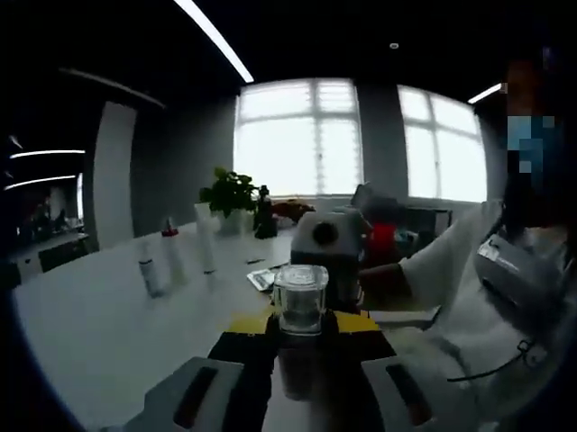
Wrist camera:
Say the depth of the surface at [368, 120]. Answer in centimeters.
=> 182.8cm.
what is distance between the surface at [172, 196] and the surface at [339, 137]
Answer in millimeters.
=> 2273mm.
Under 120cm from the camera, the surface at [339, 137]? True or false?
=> False.
